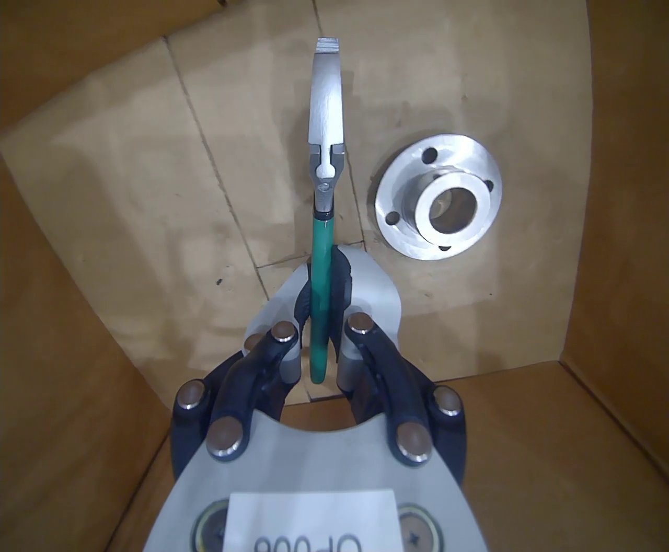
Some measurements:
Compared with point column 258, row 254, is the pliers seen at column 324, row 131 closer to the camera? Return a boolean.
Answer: True
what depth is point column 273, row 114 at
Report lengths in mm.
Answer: 106 millimeters
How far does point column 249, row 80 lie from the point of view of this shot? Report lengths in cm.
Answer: 10.1 centimeters
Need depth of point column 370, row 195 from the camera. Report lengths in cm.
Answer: 11.7 centimeters
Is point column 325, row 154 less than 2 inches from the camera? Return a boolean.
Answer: False
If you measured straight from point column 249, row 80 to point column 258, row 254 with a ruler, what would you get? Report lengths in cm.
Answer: 7.9 centimeters
